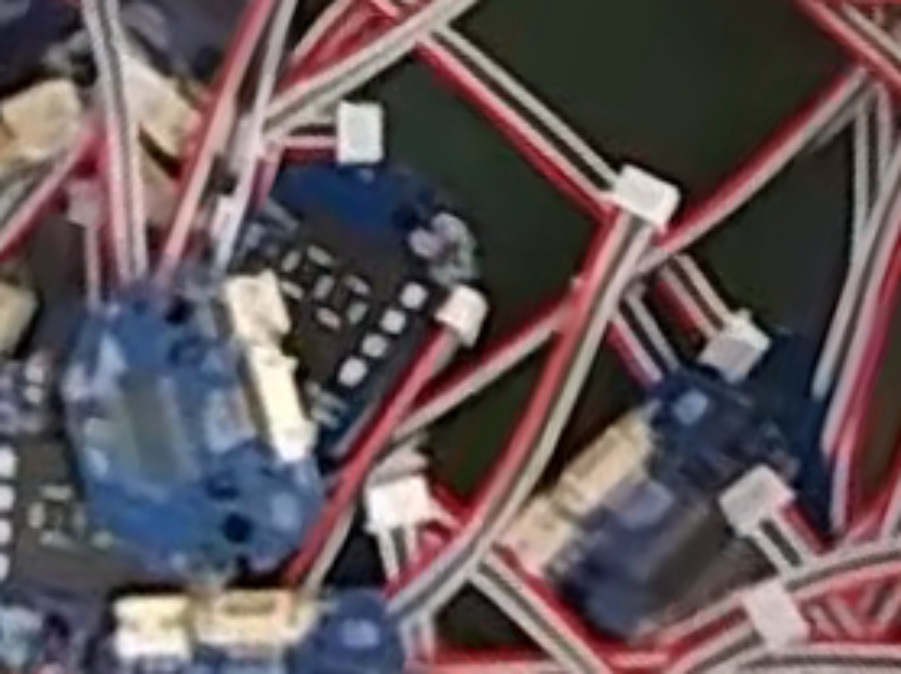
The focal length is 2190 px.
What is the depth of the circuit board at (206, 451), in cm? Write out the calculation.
Edge pixels: (189, 280), (189, 586)
Actual size ≈ 2.9 cm
Size in the image = 586 − 280 = 306 px
Distance from the camera = focal length × actual size ÷ size in the image = 2190 × 2.9 ÷ 306 = 20.8 cm
